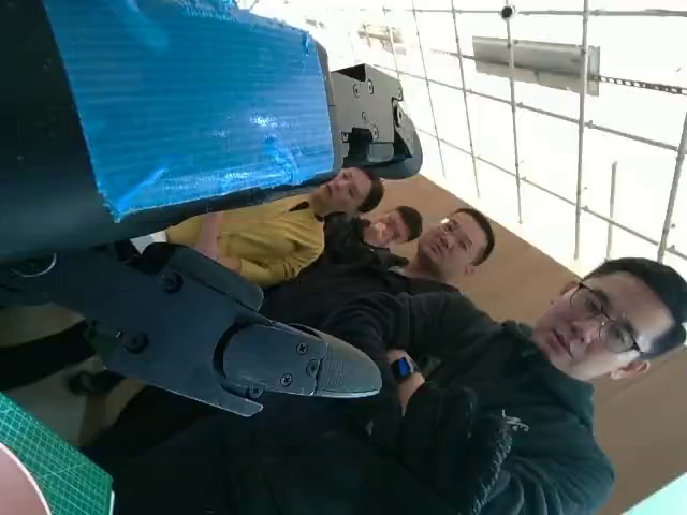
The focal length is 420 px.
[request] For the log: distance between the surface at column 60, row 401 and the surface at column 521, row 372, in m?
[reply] 1.716 m
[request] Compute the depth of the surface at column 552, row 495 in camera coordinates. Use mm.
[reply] 552 mm
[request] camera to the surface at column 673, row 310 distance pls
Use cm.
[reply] 61.4 cm
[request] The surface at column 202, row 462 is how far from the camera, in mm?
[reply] 716 mm
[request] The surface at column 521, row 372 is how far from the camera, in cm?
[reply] 70.7 cm
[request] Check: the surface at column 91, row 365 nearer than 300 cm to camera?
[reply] Yes
